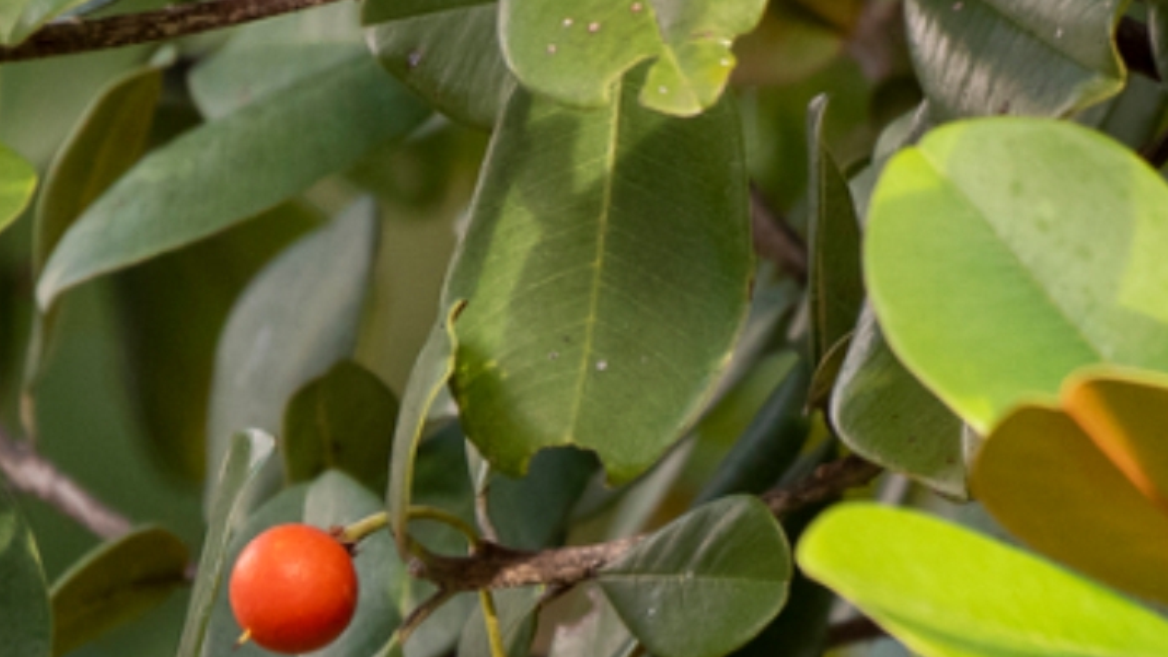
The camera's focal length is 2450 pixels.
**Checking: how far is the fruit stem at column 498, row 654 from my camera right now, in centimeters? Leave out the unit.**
36.3

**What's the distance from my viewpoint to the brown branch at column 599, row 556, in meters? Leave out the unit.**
0.362

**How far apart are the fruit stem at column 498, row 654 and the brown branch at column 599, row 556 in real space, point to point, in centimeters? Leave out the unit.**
2.1

